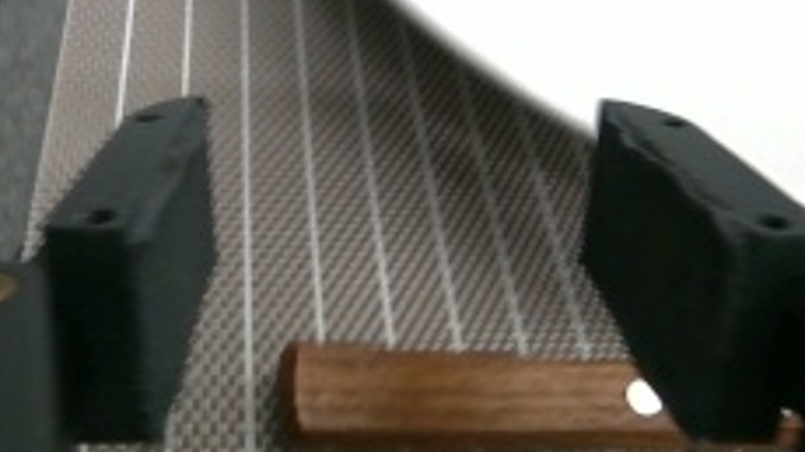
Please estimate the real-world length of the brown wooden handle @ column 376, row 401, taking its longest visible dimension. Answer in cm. 5.8cm
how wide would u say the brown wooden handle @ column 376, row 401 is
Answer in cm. 1.5cm
